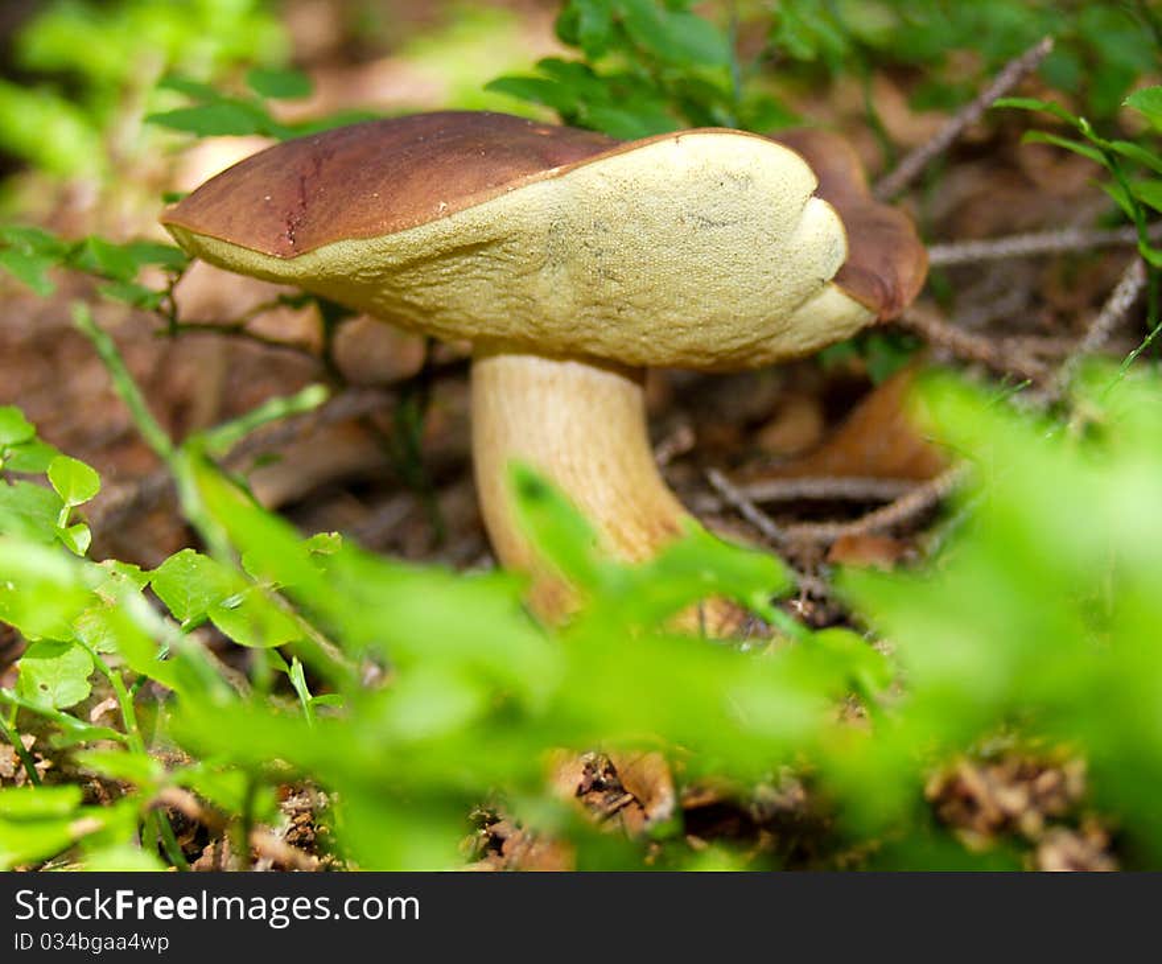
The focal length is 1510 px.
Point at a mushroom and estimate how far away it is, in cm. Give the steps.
Position in the image: (569, 280)
Edge pixels: (163, 222), (897, 312)
Size in the image = sqrt((897 - 163)**2 + (312 - 222)**2) = 739 px
Real size ~ 9.4 cm
Depth = focal length * real size / size in the image = 1510 * 9.4 / 739 = 19.2 cm
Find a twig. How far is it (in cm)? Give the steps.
Position in the image: (1034, 244)
Edge pixels: (928, 255), (1161, 231)
Size in the image = sqrt((1161 - 928)**2 + (255 - 231)**2) = 234 px
Real size ~ 4.0 cm
Depth = focal length * real size / size in the image = 1510 * 4.0 / 234 = 25.8 cm
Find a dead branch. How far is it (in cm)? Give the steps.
Position in the image: (812, 491)
Edge pixels: (693, 505), (915, 483)
Size in the image = sqrt((915 - 693)**2 + (505 - 483)**2) = 223 px
Real size ~ 3.6 cm
Depth = focal length * real size / size in the image = 1510 * 3.6 / 223 = 24.4 cm
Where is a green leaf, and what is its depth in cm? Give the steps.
Position in the image: (557, 528)
Edge pixels: (511, 465), (600, 586)
Size in the image = sqrt((600 - 511)**2 + (586 - 465)**2) = 150 px
Real size ~ 1.4 cm
Depth = focal length * real size / size in the image = 1510 * 1.4 / 150 = 14.1 cm
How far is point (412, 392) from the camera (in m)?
0.28
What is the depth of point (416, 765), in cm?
13.8
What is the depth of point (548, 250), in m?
0.18
